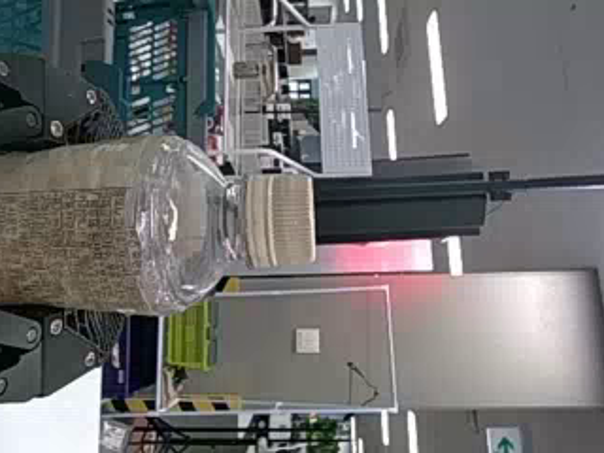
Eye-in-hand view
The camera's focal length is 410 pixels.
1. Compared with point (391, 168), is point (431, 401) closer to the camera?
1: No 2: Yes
1: No
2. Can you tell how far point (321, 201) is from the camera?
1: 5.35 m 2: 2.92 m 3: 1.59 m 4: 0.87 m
3: 1.59 m
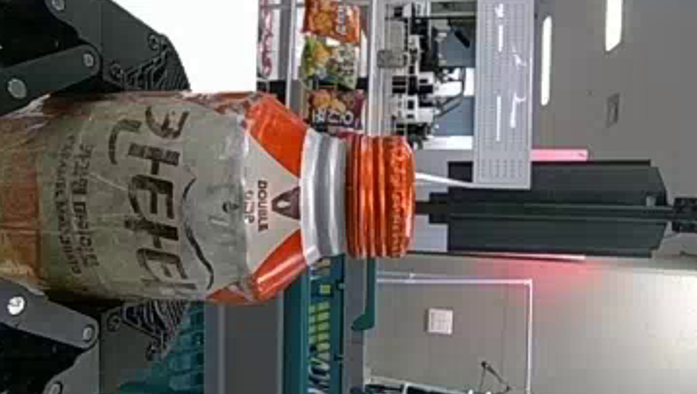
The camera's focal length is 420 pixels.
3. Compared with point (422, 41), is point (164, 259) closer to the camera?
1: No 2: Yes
2: Yes
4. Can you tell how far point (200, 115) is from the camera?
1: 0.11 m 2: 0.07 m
1: 0.11 m
